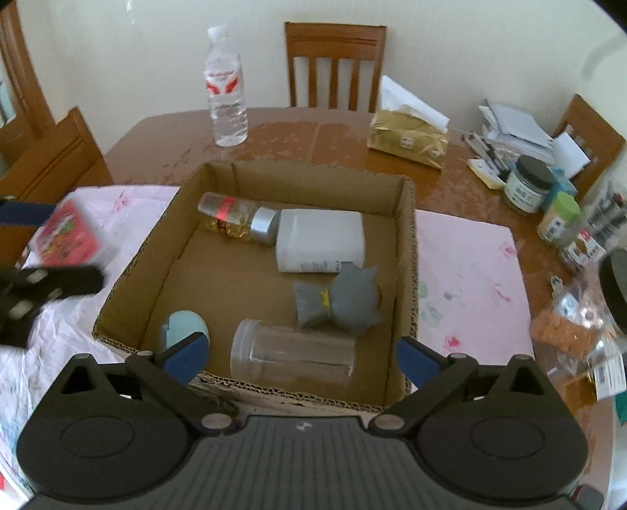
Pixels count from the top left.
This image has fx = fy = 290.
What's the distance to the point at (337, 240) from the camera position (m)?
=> Approximately 0.270 m.
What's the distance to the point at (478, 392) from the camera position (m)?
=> Approximately 0.078 m.
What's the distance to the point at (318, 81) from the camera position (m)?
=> Approximately 0.990 m.
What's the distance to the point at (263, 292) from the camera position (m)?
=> Approximately 0.284 m.
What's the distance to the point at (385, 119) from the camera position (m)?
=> Approximately 0.418 m.
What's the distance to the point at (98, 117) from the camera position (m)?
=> Approximately 1.225 m.
